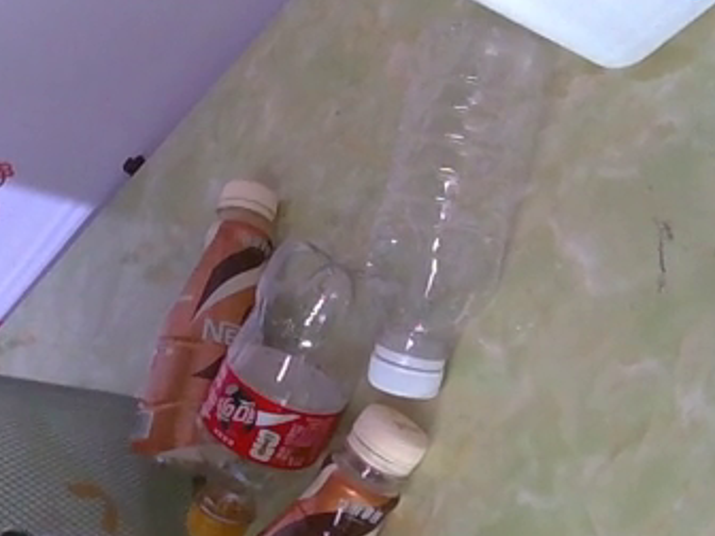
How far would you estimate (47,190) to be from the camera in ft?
2.34

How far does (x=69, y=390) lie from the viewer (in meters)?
0.51

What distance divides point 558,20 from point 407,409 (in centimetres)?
18.6

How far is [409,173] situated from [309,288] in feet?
0.24

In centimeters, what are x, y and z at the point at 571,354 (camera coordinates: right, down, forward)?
(8.4, 3.4, 31.7)

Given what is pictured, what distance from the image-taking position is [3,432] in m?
0.45

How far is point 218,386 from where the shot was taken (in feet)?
1.30

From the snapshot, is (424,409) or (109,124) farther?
(109,124)

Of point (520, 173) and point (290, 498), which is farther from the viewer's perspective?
point (290, 498)

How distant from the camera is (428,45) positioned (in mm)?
431

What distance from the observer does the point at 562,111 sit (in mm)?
349

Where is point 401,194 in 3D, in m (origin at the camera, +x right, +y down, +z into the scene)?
(0.021, -0.034, 0.386)

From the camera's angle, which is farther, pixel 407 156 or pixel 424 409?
pixel 407 156

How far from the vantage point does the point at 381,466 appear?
351mm

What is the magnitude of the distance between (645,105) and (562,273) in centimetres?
7.4

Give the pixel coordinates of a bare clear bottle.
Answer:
[433,254]

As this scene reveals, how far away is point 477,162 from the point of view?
377 millimetres

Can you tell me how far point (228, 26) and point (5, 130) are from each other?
7.54 inches
